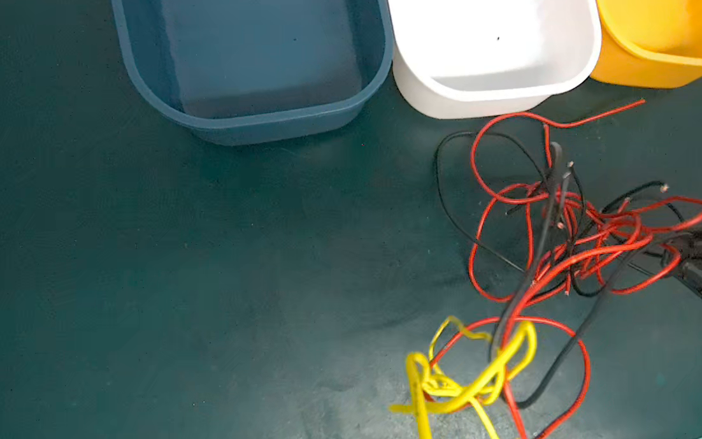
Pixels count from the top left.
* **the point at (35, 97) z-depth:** 34.3 centimetres
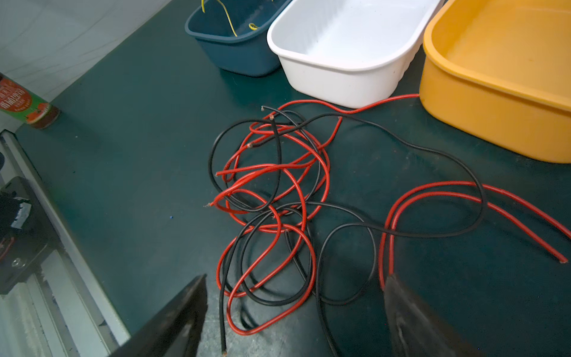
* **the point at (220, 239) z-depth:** 21.1 centimetres
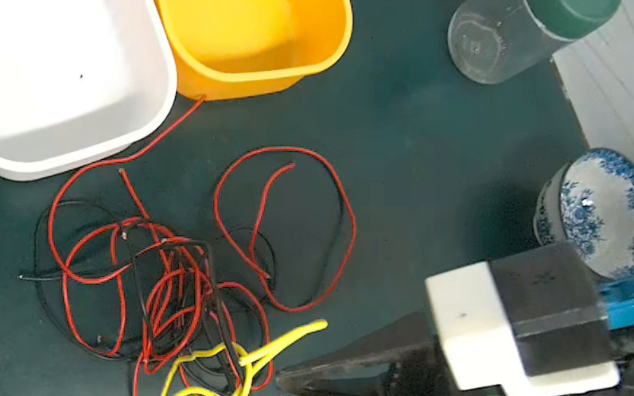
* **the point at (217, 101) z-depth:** 48.5 centimetres
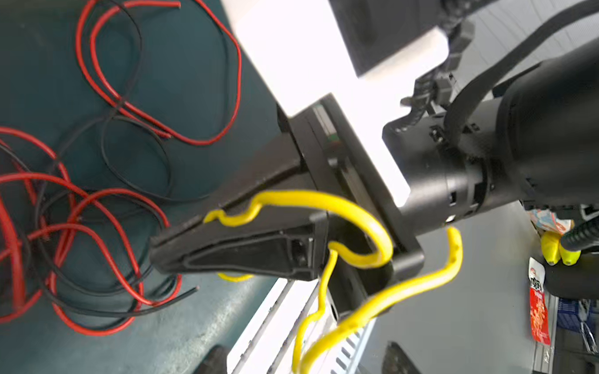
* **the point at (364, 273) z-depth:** 12.4 centimetres
